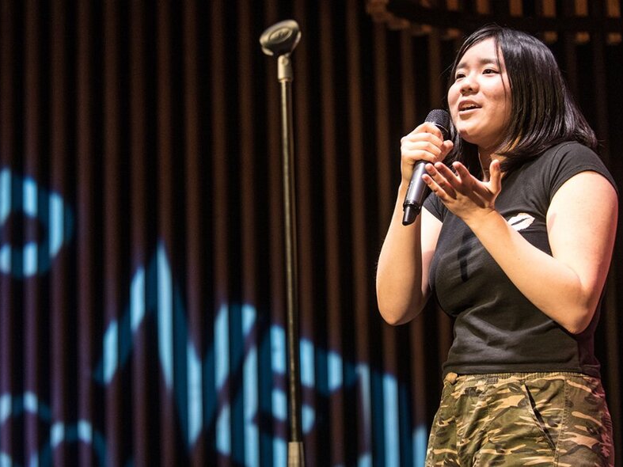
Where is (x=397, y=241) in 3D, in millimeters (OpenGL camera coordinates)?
(147, -14, -2920)

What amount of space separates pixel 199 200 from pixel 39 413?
1.01 m

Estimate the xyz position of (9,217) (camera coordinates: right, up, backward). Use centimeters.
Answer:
(-112, 6, -637)

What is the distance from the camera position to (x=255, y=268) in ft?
21.5

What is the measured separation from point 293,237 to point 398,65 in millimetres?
3880

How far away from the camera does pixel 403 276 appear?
2969 mm

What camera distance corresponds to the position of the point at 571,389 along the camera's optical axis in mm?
2436

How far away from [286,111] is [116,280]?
3.28 metres

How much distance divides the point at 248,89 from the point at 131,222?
70cm

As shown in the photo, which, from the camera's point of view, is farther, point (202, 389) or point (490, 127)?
point (202, 389)

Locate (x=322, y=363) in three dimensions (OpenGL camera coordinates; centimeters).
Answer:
(4, -50, -654)

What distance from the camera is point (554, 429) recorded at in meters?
2.40

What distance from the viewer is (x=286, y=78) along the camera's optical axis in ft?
10.7

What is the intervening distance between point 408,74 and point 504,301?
4.32m

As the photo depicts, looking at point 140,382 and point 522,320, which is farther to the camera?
point 140,382

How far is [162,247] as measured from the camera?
253 inches

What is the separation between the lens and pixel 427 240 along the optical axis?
3.15 m

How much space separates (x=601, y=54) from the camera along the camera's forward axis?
269 inches

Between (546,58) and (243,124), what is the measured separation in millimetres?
3724

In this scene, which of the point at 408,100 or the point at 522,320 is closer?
the point at 522,320

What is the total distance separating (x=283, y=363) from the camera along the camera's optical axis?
6465 millimetres
